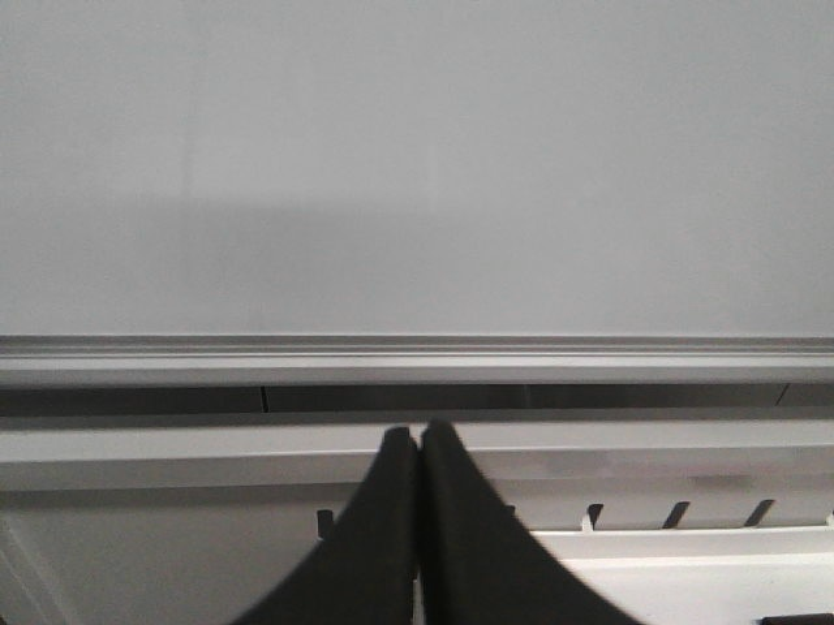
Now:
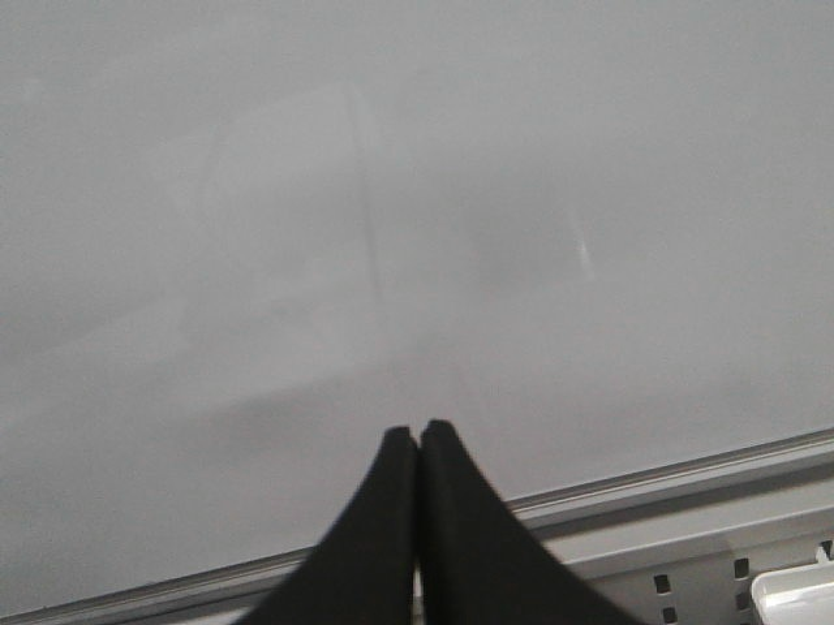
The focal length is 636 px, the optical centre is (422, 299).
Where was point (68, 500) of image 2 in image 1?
out of view
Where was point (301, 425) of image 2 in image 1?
[15, 143]
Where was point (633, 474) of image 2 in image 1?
[432, 344]
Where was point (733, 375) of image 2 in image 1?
[567, 268]
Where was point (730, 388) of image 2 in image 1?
[559, 284]
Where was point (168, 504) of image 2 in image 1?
out of view
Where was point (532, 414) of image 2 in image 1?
[337, 241]
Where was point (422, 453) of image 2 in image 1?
on the gripper
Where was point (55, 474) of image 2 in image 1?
out of view
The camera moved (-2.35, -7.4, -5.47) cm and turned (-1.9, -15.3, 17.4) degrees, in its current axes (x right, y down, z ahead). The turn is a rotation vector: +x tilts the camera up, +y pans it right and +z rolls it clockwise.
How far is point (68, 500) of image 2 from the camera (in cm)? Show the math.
In image 1: out of view, so can't triangulate
Depth by eye ≈ 27.3 cm
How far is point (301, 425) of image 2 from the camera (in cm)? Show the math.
In image 1: (15, 143)
Lens distortion: small
With the camera's turn undone = (15, 143) rotated by (1.9, 15.3, -17.4) degrees = (194, 232)
Shift in y = 232 - 425 = -193 px
Pixels from centre = 232 - 299 = -67 px
Depth = (focal length * move down - pixels from centre * move ahead) / shift = (636 * (-7.4) - (-67) * (-5.47)) / (-193) = (-4706.4 - 366.49) / (-193) = -5072.89 / (-193) = 26.3 cm
